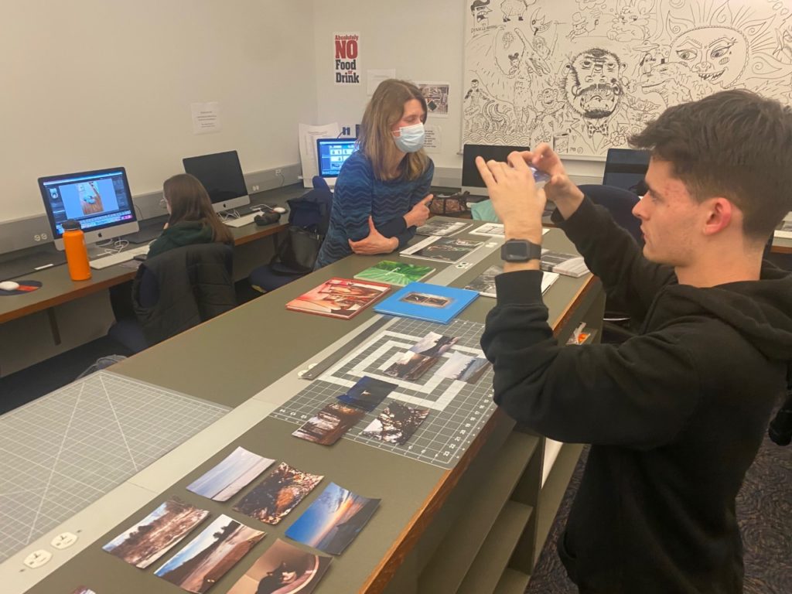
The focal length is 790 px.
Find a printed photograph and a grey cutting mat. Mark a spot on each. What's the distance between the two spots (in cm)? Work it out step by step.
Printed photograph: pixel (156, 533), depth ≈ 127.7 cm
Grey cutting mat: pixel (424, 392), depth ≈ 158.2 cm
Offset across the image ≈ 48.4 cm
Depth offset = 158.2 - 127.7 = 30.5 cm
Total distance = √(offset across the image² + depth offset²) = √(48.4² + 30.5²) = 57.2 cm
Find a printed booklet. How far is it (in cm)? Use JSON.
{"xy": [427, 302], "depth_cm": 195.7}
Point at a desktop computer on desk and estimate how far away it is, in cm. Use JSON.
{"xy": [93, 211], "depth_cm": 312.1}
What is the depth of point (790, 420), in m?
2.561
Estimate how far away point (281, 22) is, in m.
4.327
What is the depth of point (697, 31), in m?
3.580
